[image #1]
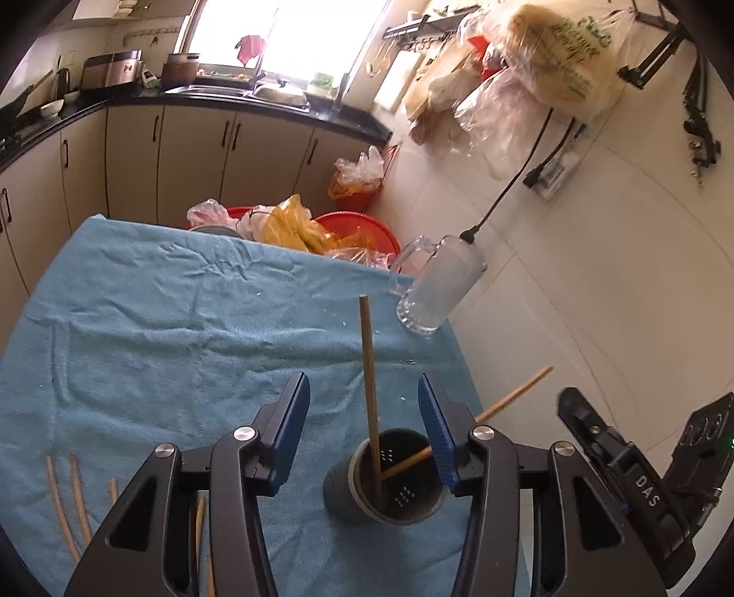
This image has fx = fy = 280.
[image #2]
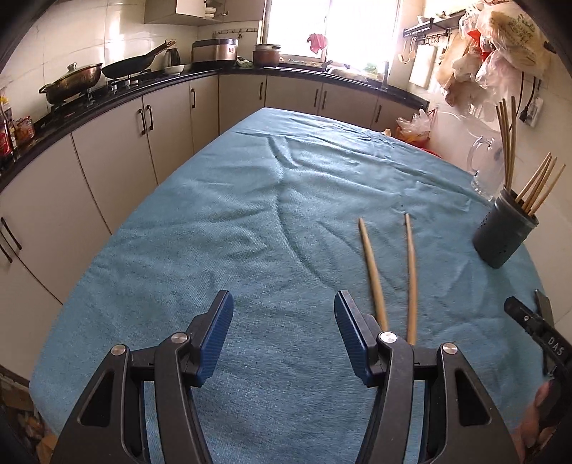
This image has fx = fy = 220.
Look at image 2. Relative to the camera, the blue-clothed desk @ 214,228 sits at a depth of 195mm.
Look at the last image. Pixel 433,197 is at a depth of 304mm.
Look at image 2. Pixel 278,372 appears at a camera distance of 119mm.
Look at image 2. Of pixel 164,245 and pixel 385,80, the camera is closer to pixel 164,245.
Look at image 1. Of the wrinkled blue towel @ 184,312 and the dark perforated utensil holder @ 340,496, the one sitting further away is the wrinkled blue towel.
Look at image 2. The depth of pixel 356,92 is 1118mm.
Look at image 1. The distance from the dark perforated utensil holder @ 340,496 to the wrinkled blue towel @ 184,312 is 274mm.
